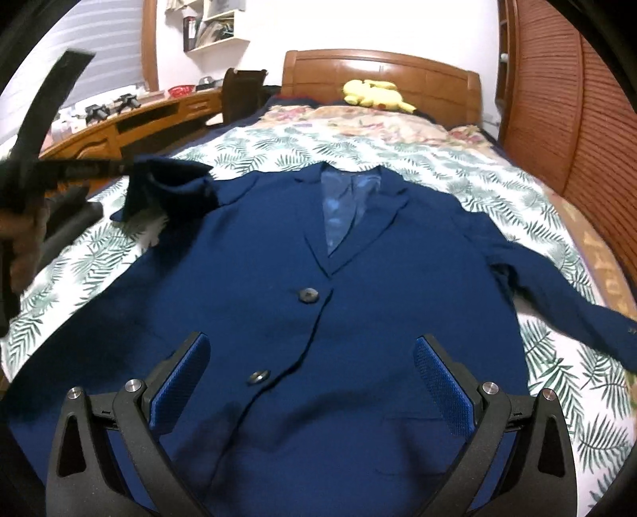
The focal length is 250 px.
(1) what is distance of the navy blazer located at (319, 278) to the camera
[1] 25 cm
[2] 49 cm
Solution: 1
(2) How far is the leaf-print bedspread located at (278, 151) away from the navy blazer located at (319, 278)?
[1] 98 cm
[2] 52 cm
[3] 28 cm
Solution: 2
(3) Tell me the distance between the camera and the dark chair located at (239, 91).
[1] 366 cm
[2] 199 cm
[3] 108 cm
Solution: 3
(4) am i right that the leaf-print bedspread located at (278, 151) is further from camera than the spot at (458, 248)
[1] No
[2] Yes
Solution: 2
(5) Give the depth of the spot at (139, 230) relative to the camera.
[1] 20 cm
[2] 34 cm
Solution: 2
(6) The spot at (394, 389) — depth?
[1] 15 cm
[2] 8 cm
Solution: 1
